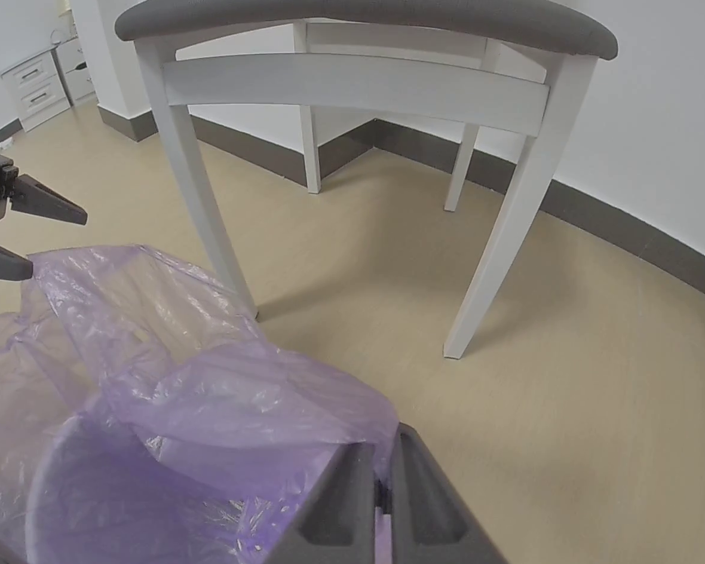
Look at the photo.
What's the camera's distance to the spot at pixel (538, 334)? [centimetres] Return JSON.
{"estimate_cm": 47.0}
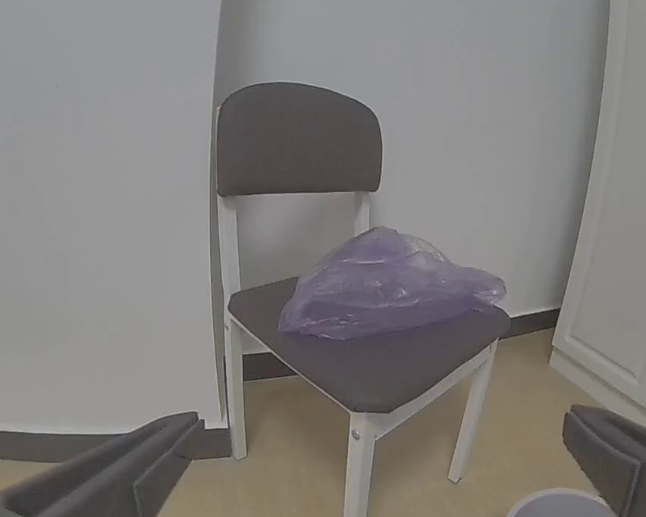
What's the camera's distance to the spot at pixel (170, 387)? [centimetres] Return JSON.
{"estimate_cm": 78.6}
